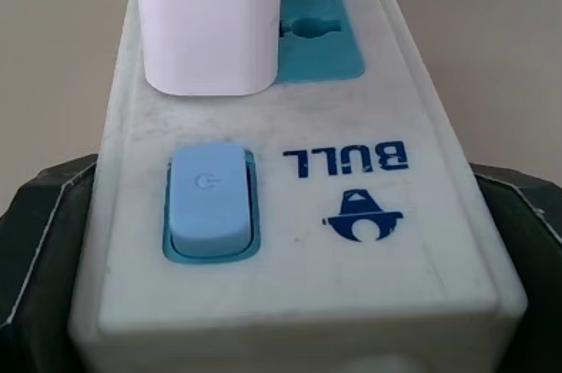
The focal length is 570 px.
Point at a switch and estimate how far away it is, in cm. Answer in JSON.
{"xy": [207, 218], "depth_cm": 7.4}
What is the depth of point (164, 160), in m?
0.086
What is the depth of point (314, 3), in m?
0.115
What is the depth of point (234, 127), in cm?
9.1
